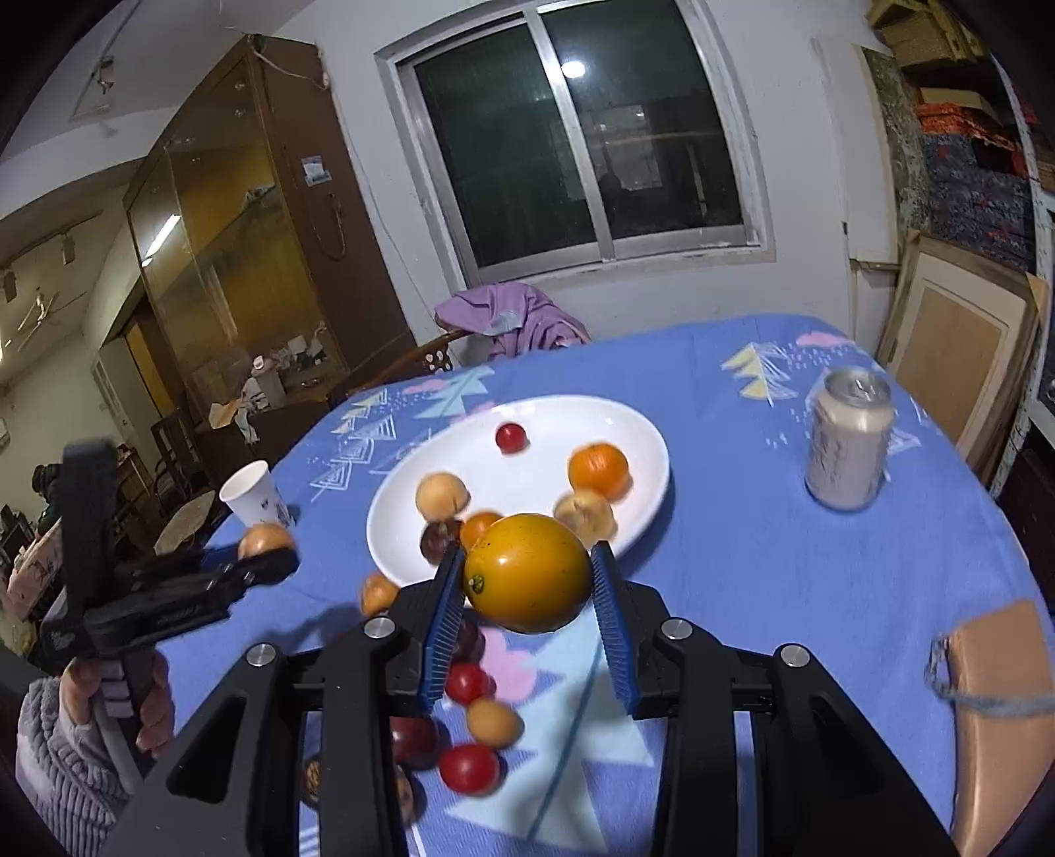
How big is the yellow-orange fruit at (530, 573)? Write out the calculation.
True size ≈ 3.4 cm
Opposite edges: (490, 620), (569, 530)
Size in the image = sqrt((569 - 490)^2 + (620 - 530)^2) = 120 px
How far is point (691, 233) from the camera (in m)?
1.19
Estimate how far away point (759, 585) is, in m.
0.22
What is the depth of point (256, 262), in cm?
114.7
